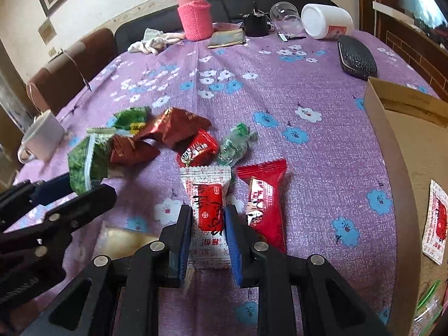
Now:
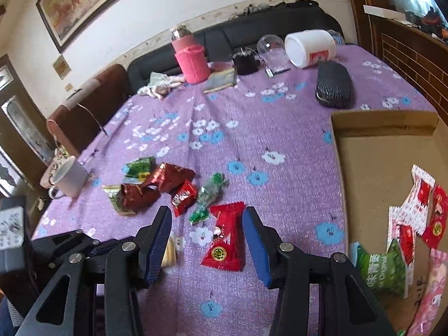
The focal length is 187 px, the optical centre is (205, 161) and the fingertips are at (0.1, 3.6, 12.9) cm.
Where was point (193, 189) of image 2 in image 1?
[211, 142]
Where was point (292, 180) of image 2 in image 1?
[335, 141]
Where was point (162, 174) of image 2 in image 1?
[166, 121]
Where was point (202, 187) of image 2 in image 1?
[225, 139]
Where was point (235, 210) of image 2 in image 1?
[274, 171]
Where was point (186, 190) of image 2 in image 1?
[202, 142]
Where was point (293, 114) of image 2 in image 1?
[319, 75]
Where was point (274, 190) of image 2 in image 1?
[318, 151]
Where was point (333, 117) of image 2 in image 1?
[372, 82]
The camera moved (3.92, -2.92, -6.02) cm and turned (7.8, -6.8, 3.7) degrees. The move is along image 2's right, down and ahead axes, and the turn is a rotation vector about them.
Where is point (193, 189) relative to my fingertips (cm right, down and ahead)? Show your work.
Match in image 1: (211, 142)
Lens distortion: small
Without the rotation = (211, 142) rotated by (-7.8, 6.8, -3.7) degrees = (233, 166)
Parallax in x = 233 - 193 = 40 px
Pixels from centre = 233 - 205 = 28 px
Depth = (focal length * move right - pixels from centre * move ahead) / parallax = (187 * 3.92 - 28 * (-6.02)) / 40 = (733.04 - (-168.56)) / 40 = 901.6 / 40 = 22.5 cm
Right of the camera = (x - centre x) * depth / focal length = (193 - 205) * 22.5 / 187 = -1.4 cm
Down from the camera = (y - centre y) * depth / focal length = (189 - 161) * 22.5 / 187 = 3.4 cm
Offset = (right, down, depth) - fingertips = (-1.4, 3.4, 22.5) - (0.1, 3.6, 12.9) = (-1.5, -0.2, 9.6) cm
Is that point where the fingertips would close? no
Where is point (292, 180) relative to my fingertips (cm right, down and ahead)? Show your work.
Match in image 1: (335, 141)
Lens distortion: too large to triangulate
Depth by eye: about 18.8 cm
Right of the camera: about 9.4 cm
Down from the camera: about 2.1 cm
Offset = (right, down, depth) - fingertips = (9.4, 2.1, 18.8) - (0.1, 3.6, 12.9) = (9.3, -1.5, 5.9) cm
Is that point where the fingertips would close? no
